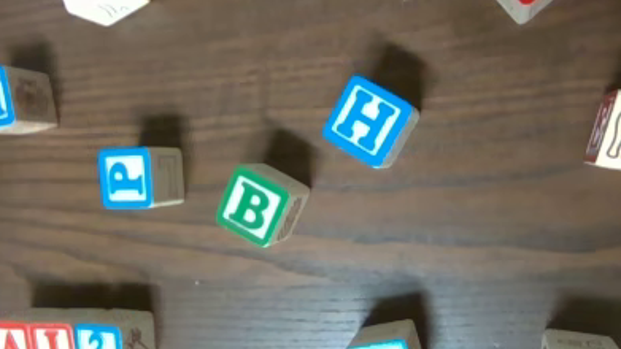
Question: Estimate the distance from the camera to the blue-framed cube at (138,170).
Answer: 25.3 centimetres

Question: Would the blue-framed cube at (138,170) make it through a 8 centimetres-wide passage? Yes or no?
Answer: Yes

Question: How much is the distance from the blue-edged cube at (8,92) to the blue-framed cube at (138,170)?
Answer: 8.7 centimetres

